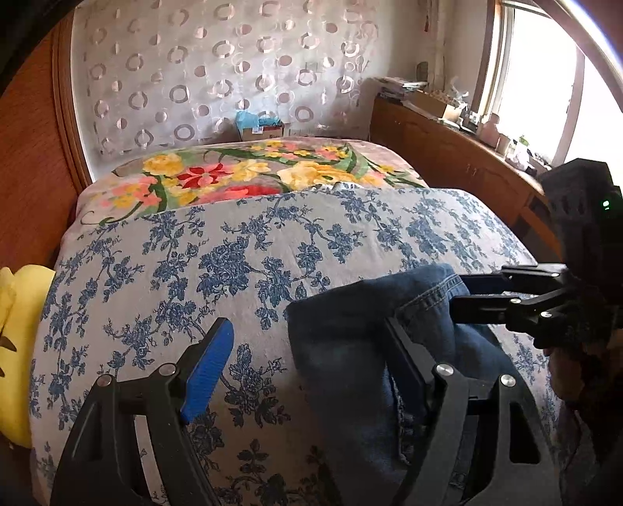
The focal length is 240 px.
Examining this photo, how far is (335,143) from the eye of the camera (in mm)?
1180

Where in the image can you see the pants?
[350,350]

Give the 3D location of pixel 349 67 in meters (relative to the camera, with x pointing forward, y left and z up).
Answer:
(1.388, -0.340, 1.509)

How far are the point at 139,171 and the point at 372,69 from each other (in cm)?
184.0

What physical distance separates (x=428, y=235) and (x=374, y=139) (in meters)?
1.937

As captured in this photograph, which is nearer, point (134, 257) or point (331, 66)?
point (134, 257)

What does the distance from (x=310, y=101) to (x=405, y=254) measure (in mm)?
1804

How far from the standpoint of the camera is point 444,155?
1.268 m

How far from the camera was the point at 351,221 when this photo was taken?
0.854 feet

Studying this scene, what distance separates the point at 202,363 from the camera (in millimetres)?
82

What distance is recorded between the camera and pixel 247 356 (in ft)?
0.501

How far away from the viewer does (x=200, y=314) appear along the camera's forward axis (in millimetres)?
170

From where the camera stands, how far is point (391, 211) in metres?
0.283

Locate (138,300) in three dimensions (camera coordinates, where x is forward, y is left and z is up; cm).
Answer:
(16.9, 14.3, -3.3)

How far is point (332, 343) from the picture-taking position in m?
0.146

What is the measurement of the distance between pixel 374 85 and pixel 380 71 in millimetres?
147

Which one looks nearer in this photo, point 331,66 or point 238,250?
point 238,250

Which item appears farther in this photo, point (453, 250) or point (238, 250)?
point (453, 250)
